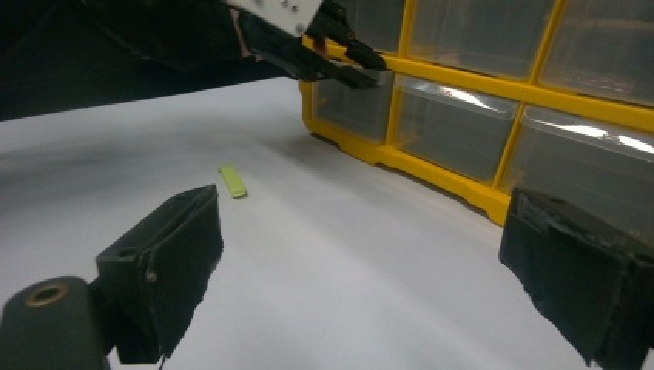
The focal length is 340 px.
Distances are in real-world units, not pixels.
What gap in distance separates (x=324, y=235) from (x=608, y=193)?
0.213m

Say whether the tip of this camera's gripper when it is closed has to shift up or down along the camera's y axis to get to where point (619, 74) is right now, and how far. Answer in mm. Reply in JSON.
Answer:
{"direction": "up", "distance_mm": 78}

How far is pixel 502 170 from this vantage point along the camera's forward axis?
0.289 m

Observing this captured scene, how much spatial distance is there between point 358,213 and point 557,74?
0.609 feet

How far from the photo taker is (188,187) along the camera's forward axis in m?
0.337

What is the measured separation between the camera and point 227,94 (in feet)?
1.991

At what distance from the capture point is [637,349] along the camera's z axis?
0.203ft

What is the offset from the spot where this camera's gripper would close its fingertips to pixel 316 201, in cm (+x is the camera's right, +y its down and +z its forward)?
(-1.8, 0.9, 20.9)

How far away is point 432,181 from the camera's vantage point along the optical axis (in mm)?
339

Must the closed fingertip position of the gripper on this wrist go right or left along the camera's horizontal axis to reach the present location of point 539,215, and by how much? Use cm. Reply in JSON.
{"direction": "right", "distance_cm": 4.2}

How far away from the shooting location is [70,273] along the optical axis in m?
0.234

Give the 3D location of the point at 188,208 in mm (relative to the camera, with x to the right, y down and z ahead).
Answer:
(-33, 6, 81)

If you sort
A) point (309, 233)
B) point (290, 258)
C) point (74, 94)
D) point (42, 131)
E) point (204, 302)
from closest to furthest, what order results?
1. point (204, 302)
2. point (290, 258)
3. point (309, 233)
4. point (42, 131)
5. point (74, 94)

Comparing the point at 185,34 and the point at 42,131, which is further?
the point at 42,131

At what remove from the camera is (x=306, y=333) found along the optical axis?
0.201 metres

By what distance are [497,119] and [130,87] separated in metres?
0.555

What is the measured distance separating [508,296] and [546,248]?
0.178m

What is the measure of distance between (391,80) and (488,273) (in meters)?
0.202

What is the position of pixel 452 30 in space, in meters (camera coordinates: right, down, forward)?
(0.108, -0.132, 0.284)

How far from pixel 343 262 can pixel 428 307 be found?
0.067m

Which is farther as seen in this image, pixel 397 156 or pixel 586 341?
pixel 397 156

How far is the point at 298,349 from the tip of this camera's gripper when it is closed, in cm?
12.2

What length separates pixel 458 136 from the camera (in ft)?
1.023

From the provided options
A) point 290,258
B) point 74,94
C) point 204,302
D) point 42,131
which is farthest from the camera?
point 74,94

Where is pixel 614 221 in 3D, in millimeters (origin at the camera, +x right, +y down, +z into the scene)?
(213, 27, 246)

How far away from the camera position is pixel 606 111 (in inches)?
8.73

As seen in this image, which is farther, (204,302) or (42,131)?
(42,131)
